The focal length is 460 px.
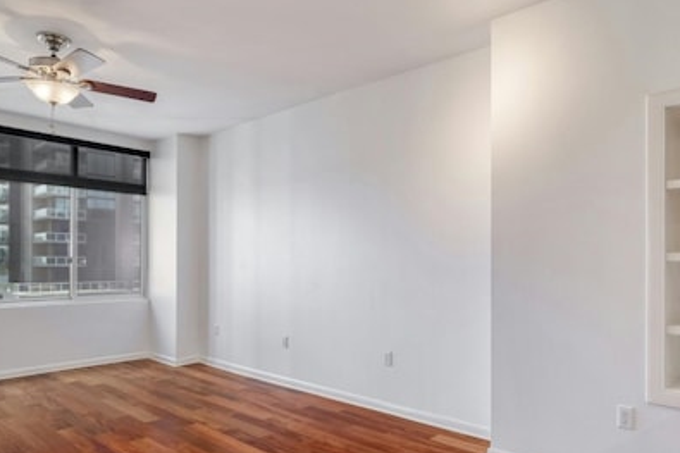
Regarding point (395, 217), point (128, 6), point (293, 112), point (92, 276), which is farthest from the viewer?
point (92, 276)

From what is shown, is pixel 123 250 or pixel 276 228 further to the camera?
pixel 123 250

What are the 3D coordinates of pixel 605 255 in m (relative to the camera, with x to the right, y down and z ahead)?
(1.43, 0.16, 2.37)

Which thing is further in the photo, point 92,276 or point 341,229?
point 92,276

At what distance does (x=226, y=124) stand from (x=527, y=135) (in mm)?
3687

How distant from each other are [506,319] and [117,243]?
5146 mm

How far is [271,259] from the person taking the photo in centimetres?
494

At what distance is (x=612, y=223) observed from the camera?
2.37 metres

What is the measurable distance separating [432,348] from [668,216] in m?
1.82

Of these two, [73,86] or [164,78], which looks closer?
[73,86]

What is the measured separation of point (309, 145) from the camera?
4.59m

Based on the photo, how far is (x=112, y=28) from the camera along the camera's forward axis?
325cm

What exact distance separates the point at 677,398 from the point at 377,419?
211 cm

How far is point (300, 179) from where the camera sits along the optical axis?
4.65 metres

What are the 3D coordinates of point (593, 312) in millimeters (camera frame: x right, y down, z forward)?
(1384, 471, 2391)

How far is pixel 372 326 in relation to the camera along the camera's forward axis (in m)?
3.86

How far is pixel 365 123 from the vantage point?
4066 mm

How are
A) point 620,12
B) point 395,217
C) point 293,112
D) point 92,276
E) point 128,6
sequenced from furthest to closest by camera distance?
1. point 92,276
2. point 293,112
3. point 395,217
4. point 128,6
5. point 620,12

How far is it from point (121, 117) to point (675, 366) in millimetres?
5392

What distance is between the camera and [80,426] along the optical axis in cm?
357

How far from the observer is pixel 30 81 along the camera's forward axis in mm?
3283

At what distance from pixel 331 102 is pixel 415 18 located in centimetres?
155

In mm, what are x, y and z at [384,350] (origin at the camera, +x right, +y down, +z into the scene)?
(383, 1036, 3757)
